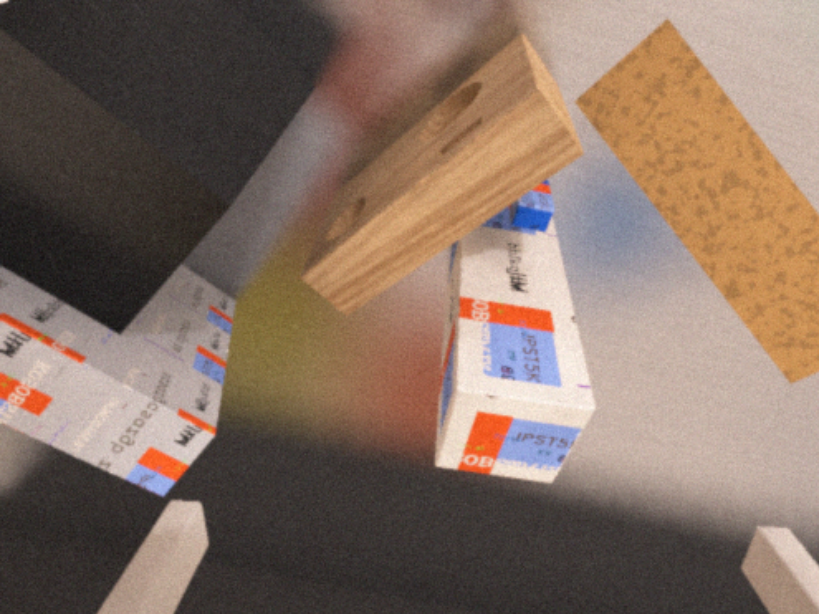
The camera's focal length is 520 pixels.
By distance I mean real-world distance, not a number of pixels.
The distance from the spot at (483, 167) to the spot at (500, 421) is 8.4 cm.
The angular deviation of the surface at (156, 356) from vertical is 29 deg.
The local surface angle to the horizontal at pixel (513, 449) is 0 deg.
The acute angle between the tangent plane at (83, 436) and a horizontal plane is 29 deg.
